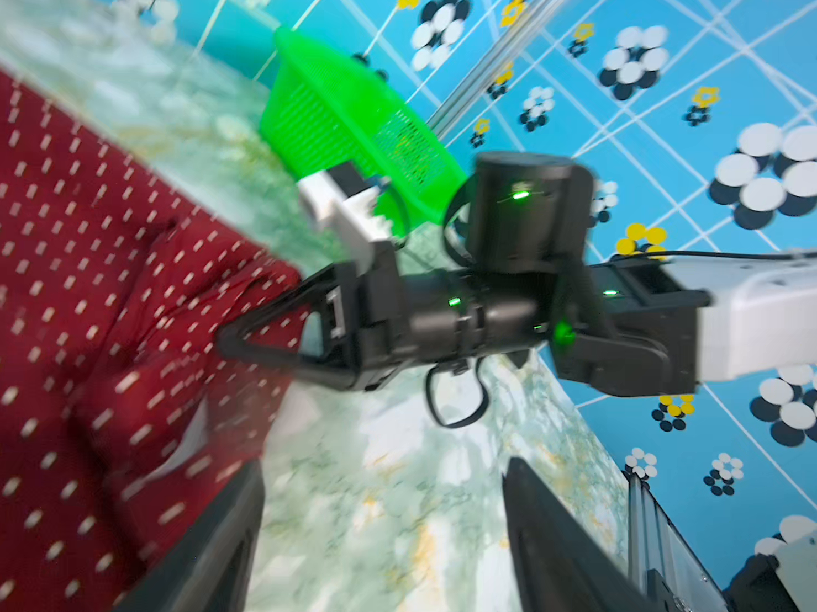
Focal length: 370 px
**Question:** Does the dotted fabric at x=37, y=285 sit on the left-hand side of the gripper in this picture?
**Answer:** Yes

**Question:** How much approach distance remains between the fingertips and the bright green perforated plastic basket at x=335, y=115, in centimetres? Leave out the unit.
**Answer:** 35.1

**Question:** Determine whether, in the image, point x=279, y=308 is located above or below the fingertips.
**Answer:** Above

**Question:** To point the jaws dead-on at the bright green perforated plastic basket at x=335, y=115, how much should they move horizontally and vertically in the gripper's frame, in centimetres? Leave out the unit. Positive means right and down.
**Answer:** -4.1, -4.9

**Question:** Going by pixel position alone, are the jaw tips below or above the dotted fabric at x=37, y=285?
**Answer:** Below

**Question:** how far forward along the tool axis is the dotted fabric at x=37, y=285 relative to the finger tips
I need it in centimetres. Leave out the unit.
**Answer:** 9.8

